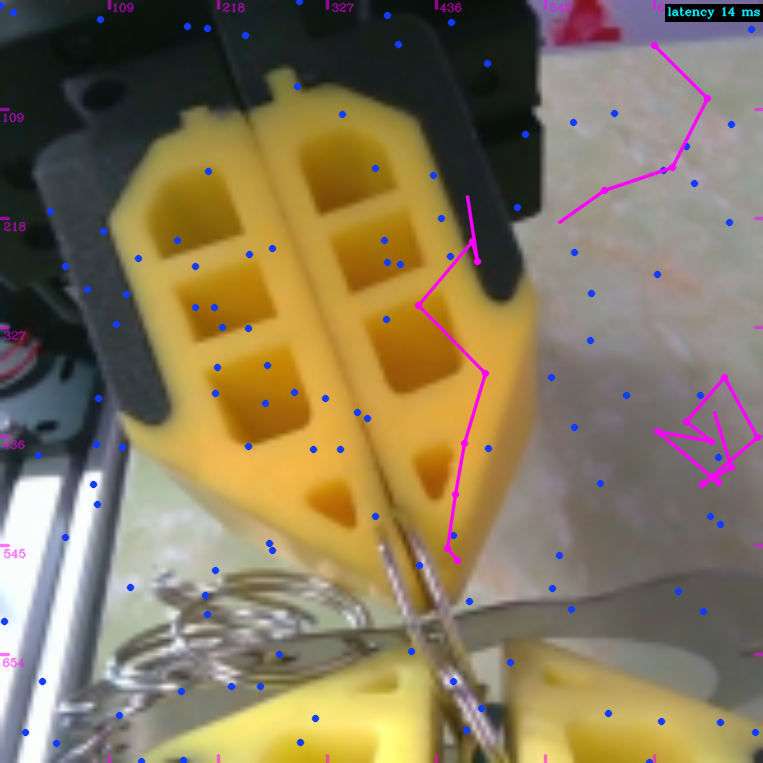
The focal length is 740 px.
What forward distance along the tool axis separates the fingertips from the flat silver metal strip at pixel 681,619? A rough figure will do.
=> About 164 millimeters.
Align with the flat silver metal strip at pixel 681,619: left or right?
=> Right for the flat silver metal strip at pixel 681,619.
